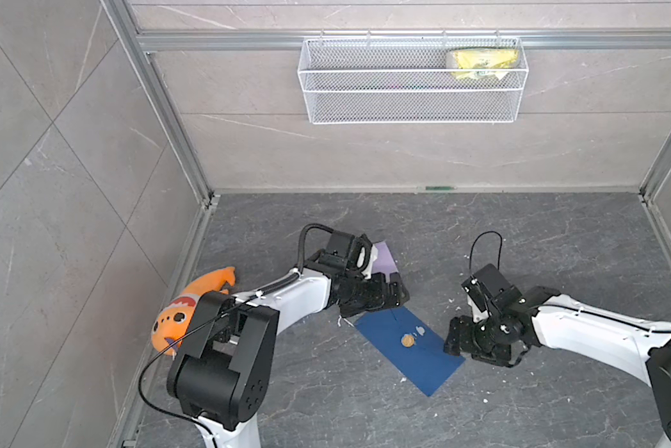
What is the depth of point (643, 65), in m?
0.997
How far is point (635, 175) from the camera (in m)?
1.245
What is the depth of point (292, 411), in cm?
87.1
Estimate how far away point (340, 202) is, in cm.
120.7
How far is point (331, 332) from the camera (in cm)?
97.4
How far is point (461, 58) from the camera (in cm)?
85.8
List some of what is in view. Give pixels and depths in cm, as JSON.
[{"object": "purple envelope", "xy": [385, 263], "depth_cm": 109.8}, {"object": "dark blue envelope", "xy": [412, 347], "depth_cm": 94.8}, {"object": "white wire mesh basket", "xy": [371, 87], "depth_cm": 89.7}, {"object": "yellow item in basket", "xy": [470, 64], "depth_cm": 85.9}, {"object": "orange fish plush toy", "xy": [177, 315], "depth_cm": 89.2}]
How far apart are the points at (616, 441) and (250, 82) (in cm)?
102.2
